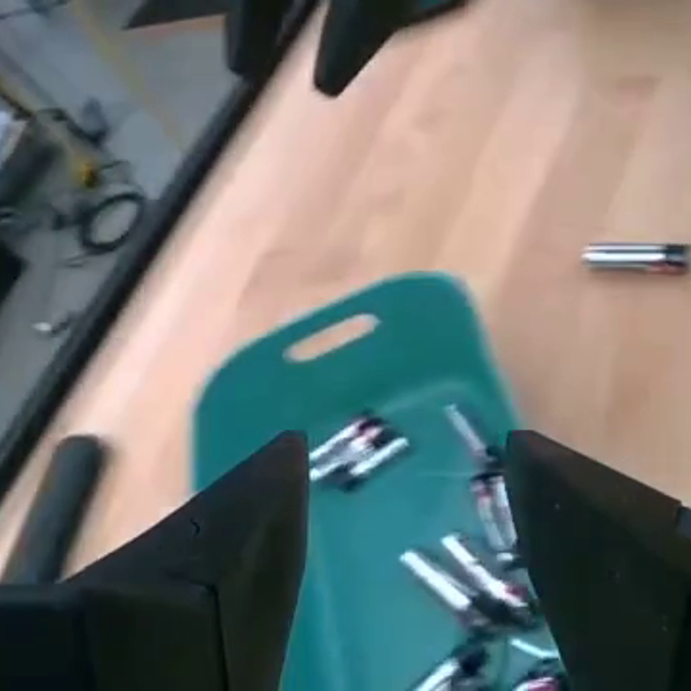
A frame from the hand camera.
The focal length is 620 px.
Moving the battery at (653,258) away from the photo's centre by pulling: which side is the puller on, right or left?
right
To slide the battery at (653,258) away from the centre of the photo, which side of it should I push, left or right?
left
